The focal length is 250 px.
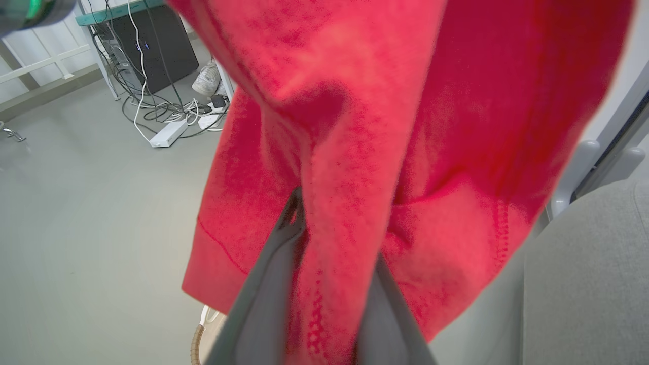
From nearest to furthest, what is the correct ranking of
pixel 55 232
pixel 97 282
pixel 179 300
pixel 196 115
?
pixel 179 300
pixel 97 282
pixel 55 232
pixel 196 115

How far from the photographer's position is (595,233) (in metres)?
0.295

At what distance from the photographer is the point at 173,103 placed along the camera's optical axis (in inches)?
57.50

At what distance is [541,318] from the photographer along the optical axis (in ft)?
1.079

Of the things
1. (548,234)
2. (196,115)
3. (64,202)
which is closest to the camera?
(548,234)

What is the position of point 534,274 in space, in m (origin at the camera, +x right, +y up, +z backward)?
(0.351, -0.156, -0.394)

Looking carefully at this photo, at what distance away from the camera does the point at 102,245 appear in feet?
2.432

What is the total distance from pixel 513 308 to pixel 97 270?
105.7 cm

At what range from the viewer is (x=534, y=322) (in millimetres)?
344

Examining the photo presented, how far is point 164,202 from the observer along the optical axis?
2.783 ft

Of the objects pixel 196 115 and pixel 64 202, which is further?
pixel 196 115

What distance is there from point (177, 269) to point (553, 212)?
970 mm

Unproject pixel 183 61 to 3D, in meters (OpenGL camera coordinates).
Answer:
(-1.034, 0.895, -1.818)

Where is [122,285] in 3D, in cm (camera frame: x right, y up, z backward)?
(-52.7, -27.8, -63.3)

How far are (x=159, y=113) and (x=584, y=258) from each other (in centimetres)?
170.8

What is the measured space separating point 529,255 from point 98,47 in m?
2.288

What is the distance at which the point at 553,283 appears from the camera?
1.089 ft

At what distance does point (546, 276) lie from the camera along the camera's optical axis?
13.96 inches

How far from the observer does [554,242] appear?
37.0 centimetres

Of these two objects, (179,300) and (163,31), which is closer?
(179,300)

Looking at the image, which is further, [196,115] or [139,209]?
[196,115]

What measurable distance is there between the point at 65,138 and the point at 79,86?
0.992m

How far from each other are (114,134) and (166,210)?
0.805 meters
